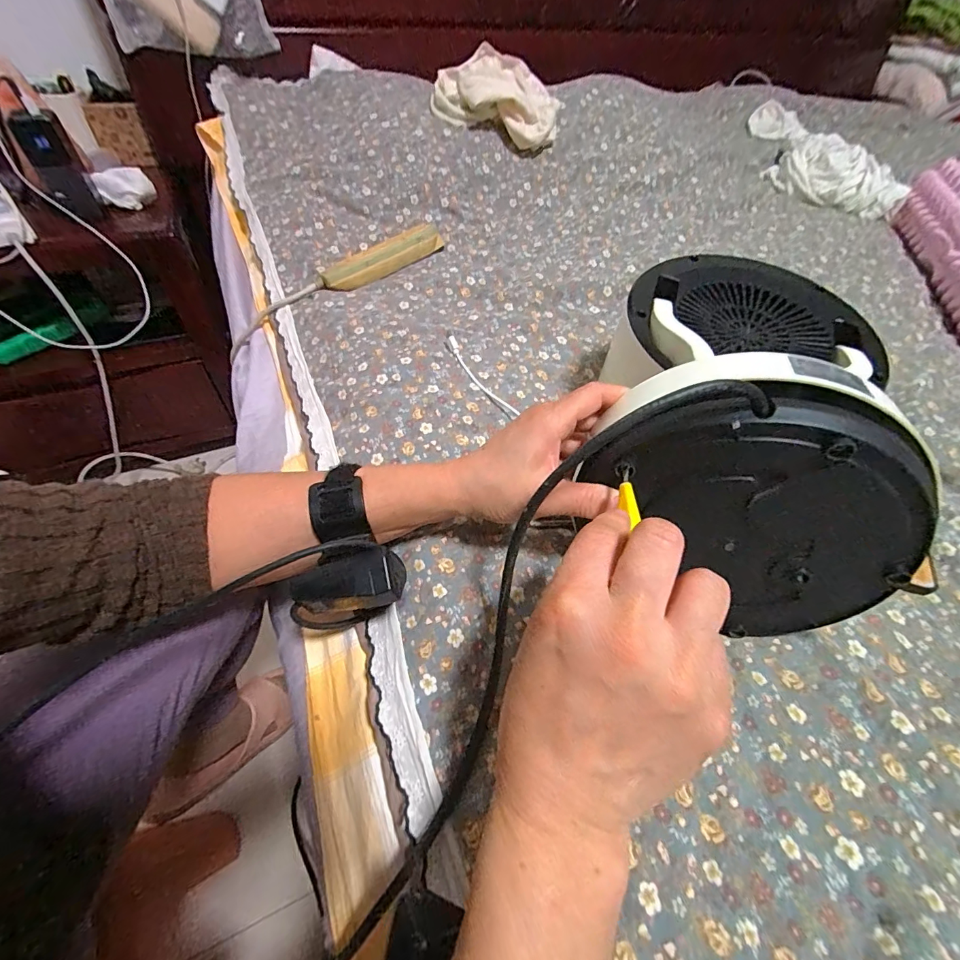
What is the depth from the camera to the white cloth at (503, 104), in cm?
68.8
